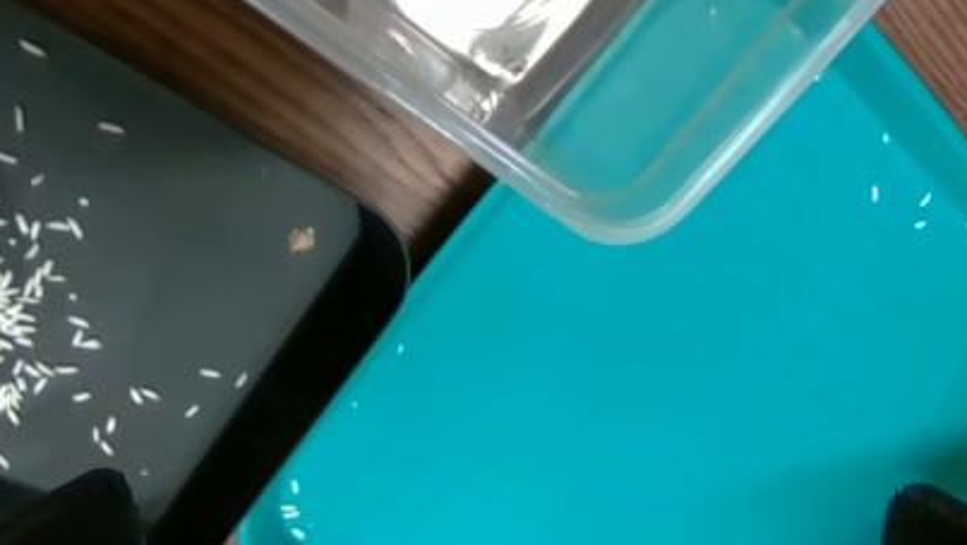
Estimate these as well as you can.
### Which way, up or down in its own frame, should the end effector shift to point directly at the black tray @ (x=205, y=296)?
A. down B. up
A. down

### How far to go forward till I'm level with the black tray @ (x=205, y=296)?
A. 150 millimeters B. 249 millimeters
A. 150 millimeters

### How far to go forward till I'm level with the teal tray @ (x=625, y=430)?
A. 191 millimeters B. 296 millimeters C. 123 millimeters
A. 191 millimeters

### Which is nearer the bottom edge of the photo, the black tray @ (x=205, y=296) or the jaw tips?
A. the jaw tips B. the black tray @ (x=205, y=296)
A. the jaw tips

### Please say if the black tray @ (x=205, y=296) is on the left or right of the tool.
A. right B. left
B. left

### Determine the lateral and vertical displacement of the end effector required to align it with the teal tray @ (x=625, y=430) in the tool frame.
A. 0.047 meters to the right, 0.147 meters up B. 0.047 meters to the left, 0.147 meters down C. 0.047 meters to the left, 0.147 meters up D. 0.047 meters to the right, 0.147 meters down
D. 0.047 meters to the right, 0.147 meters down

